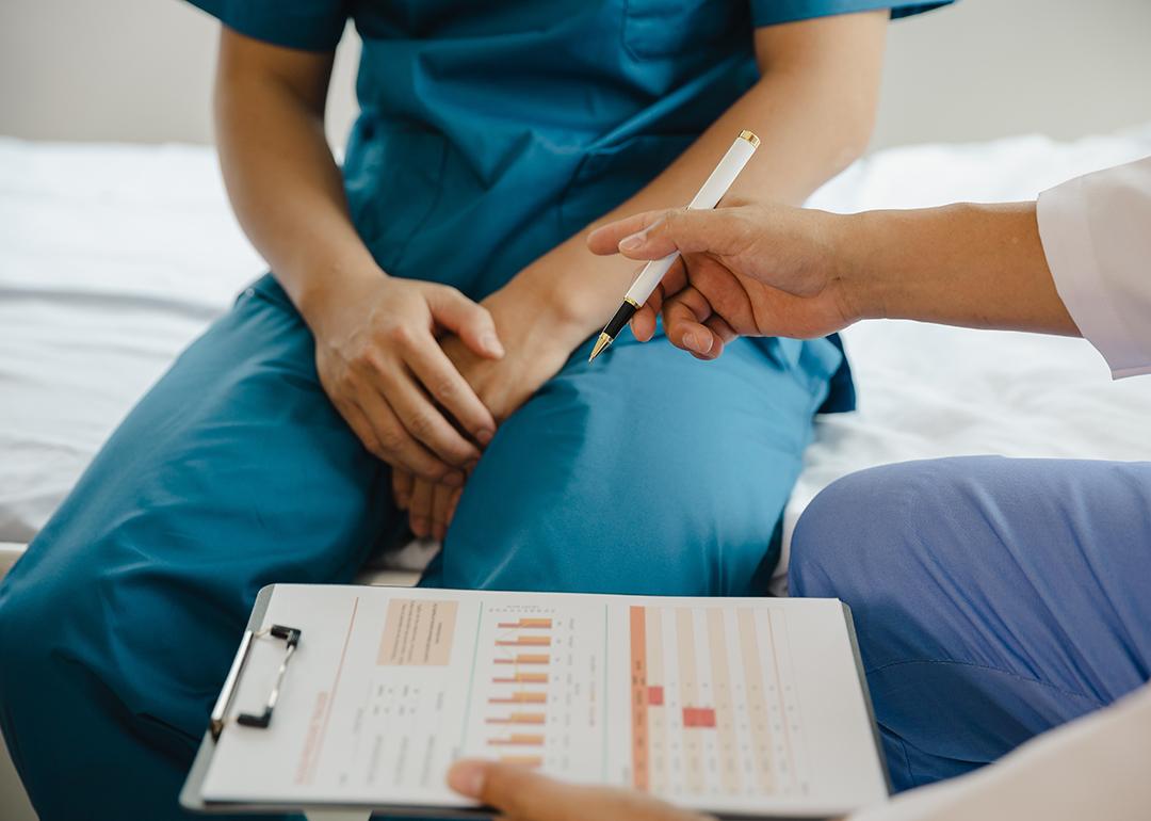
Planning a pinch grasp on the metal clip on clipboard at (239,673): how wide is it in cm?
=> 2.5 centimetres
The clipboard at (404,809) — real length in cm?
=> 29.1 centimetres
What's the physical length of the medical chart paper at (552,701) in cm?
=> 28.1 centimetres
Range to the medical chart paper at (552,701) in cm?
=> 72.2 centimetres
